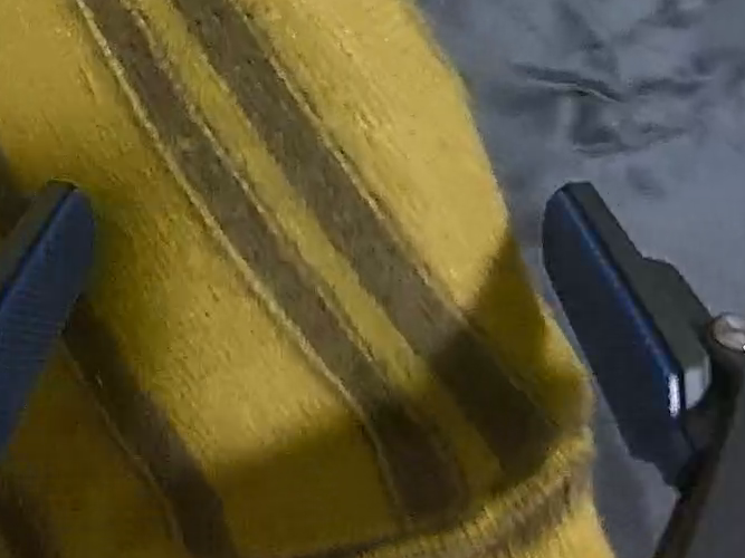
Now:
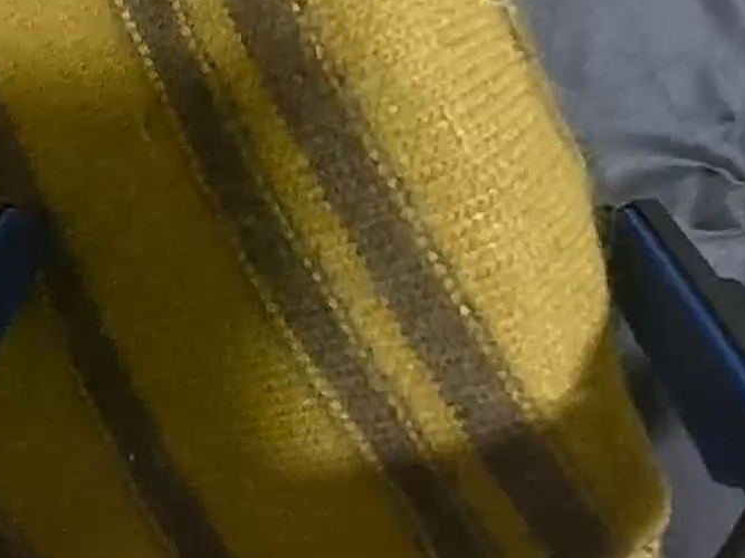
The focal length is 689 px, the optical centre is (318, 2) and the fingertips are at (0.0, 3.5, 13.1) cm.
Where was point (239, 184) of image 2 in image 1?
[174, 115]
